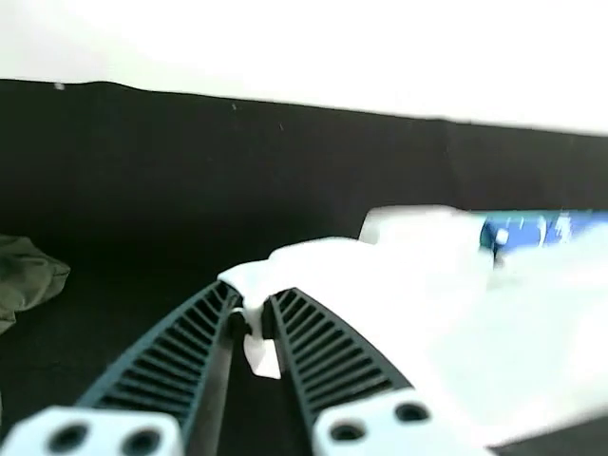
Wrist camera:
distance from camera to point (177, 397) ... 0.083 m
